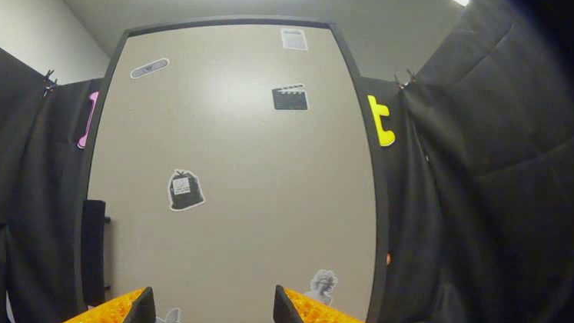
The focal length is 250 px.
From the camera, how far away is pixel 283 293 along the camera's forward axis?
130 mm

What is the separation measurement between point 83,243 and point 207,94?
0.851ft

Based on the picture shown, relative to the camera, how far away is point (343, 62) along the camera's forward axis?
0.350m

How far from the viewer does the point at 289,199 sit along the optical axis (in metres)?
0.268

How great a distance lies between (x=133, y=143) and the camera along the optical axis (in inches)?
10.45

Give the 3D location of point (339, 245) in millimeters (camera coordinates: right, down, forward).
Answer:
(63, 103, 259)

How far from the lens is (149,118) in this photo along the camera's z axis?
0.920ft

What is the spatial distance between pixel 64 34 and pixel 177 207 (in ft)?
7.805

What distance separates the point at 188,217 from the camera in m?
0.245

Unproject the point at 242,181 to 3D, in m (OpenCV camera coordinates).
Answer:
(-0.049, 0.025, 0.268)

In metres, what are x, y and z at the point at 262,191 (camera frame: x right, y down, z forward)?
(-0.027, 0.037, 0.267)

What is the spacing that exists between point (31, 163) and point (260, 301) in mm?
1142

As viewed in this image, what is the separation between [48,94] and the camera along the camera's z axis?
790 mm

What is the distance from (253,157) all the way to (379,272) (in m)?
0.217

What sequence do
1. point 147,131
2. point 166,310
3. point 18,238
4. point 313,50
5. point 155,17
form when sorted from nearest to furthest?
point 166,310 → point 147,131 → point 313,50 → point 18,238 → point 155,17

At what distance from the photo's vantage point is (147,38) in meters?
0.340

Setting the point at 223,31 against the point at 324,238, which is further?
the point at 223,31

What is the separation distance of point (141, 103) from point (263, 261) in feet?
0.925

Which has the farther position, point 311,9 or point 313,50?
point 311,9

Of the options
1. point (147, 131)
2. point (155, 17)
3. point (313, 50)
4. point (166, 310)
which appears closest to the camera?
point (166, 310)

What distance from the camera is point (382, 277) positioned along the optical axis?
0.253m

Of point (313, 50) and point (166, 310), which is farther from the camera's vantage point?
point (313, 50)

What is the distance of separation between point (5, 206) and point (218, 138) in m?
1.095
